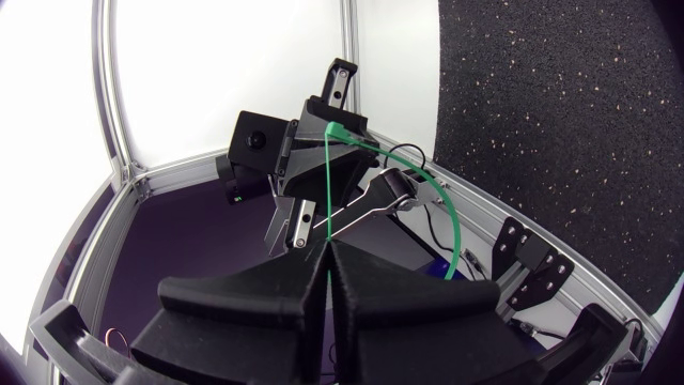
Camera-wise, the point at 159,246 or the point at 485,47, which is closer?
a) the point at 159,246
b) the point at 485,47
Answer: b
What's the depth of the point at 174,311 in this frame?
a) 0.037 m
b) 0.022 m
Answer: a
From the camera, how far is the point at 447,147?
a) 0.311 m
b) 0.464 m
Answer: b
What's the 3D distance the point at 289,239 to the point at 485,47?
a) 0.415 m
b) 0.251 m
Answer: a
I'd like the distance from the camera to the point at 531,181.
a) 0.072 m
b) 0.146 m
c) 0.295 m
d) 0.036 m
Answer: c
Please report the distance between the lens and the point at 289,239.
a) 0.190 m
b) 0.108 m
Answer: a
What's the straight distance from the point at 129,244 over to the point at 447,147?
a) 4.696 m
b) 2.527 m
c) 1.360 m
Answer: b
